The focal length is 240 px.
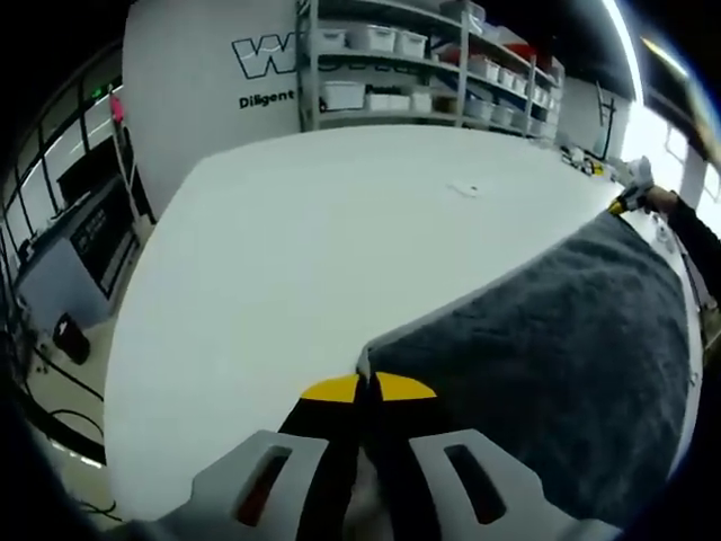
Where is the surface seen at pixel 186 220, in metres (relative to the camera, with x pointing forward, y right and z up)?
(0.264, -0.253, 0.071)

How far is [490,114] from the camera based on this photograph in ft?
7.407

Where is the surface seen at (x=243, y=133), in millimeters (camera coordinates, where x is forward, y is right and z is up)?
(1789, -1150, 1296)

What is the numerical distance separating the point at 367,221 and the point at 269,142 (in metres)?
0.568

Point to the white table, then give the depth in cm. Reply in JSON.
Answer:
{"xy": [304, 259], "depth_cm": 19.7}

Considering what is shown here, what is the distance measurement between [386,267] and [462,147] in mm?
555

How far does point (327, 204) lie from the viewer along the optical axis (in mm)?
271

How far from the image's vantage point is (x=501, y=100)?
8.840 ft

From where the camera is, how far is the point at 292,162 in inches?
16.19

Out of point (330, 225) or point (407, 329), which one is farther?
point (330, 225)

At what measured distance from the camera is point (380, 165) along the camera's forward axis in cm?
38.4

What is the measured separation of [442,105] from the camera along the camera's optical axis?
2.416 meters

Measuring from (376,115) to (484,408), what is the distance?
2.268m

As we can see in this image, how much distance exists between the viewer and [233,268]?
18.9cm

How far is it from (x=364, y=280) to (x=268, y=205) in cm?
17.6

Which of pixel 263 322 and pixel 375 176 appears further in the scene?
pixel 375 176

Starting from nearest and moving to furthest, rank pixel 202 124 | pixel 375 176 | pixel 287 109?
pixel 375 176
pixel 202 124
pixel 287 109

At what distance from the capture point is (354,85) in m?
1.643
